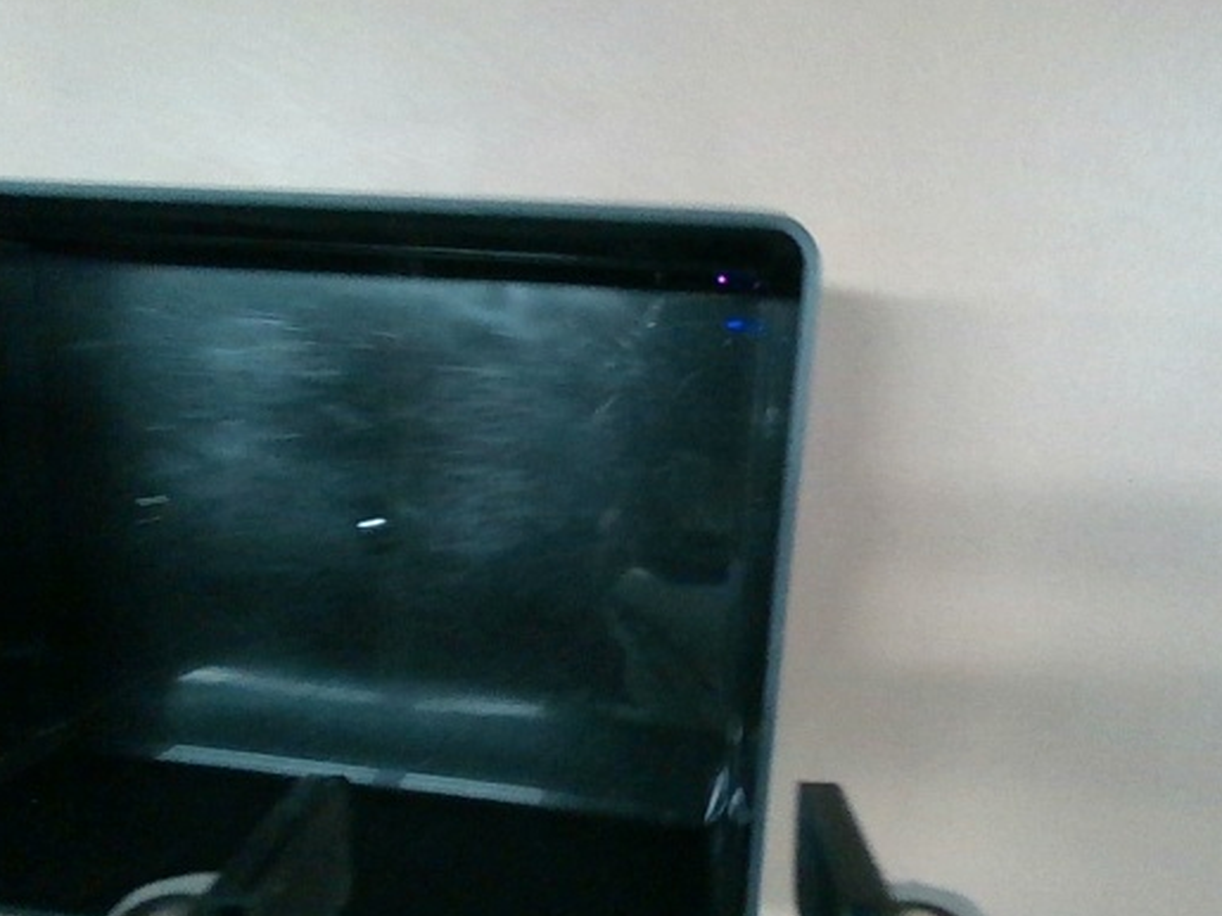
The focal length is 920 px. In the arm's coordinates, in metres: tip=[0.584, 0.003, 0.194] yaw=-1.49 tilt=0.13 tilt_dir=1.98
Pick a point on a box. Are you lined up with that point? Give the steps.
Box: at (399, 497)
Where the gripper would land: (662, 575)
Offset right in the picture ≈ -0.096 m
Offset up in the picture ≈ 0.028 m
Picture right, in the arm's axes = (cos(yaw), sin(yaw)) = (cos(-1.49), sin(-1.49)) = (0.081, -0.997)
Picture up, in the arm's axes = (-sin(yaw), cos(yaw)) = (0.997, 0.081)
Move = offset right × picture right + offset up × picture up = -0.096 × (0.081, -0.997) + 0.028 × (0.997, 0.081) = (0.020, 0.098) m
New position = tip + move = (0.584, 0.003) + (0.020, 0.098) = (0.604, 0.101) m
Distance to move = √(0.020² + 0.098²) = 0.100 m
Lined up (within 0.02 m)? 0.100 ≥ 0.02, so no
